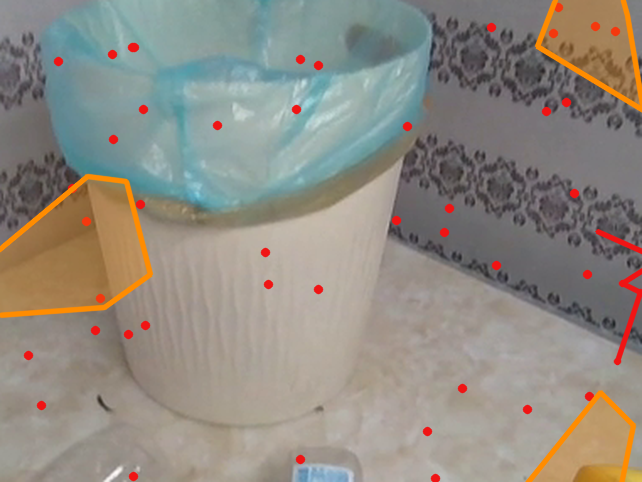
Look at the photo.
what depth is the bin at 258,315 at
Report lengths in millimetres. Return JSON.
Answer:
{"answer_mm": 459}
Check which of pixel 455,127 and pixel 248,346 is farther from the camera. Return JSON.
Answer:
{"answer": "pixel 455,127"}
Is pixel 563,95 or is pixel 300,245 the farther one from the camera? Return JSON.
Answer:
{"answer": "pixel 563,95"}
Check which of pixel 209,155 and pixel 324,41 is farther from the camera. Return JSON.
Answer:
{"answer": "pixel 324,41"}
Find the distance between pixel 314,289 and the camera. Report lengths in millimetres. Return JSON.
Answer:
{"answer_mm": 464}
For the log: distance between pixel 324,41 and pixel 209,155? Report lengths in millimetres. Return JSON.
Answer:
{"answer_mm": 244}
